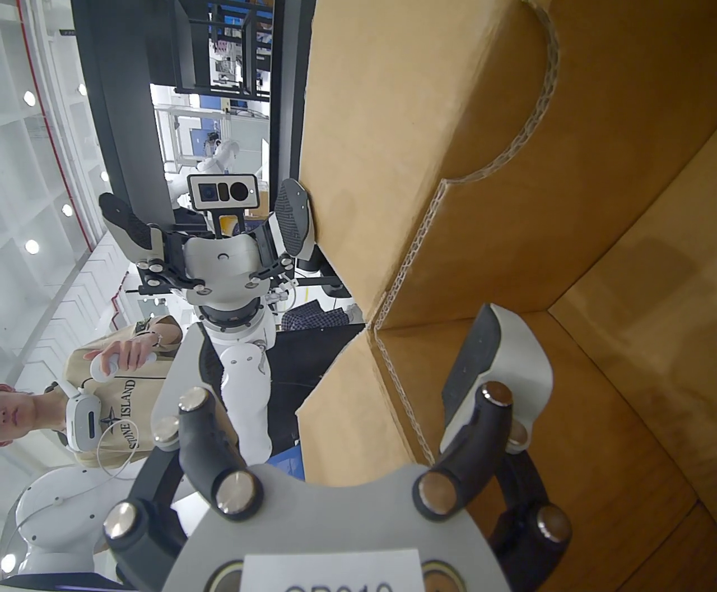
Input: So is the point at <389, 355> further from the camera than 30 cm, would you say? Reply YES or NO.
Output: NO.
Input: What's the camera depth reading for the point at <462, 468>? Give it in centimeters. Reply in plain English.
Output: The range from the camera to the point at <462, 468> is 6.1 cm.
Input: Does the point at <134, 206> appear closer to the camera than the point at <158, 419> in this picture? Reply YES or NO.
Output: NO.
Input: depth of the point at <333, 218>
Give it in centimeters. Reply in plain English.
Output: From the lens, the point at <333, 218> is about 16.9 cm away.
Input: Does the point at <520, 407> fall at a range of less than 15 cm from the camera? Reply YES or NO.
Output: YES.
